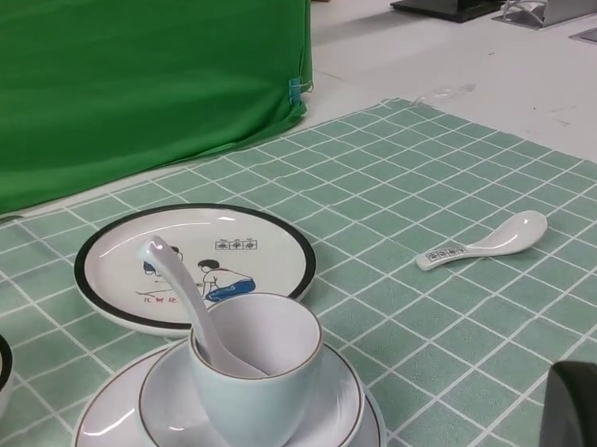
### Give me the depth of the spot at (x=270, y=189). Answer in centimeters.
75.5 centimeters

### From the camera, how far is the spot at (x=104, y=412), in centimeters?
43.5 centimeters

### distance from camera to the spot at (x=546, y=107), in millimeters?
1042 millimeters

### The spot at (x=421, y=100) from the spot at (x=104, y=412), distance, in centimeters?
72.8 centimeters

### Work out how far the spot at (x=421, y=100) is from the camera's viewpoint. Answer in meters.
1.033 meters

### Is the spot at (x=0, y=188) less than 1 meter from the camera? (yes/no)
yes

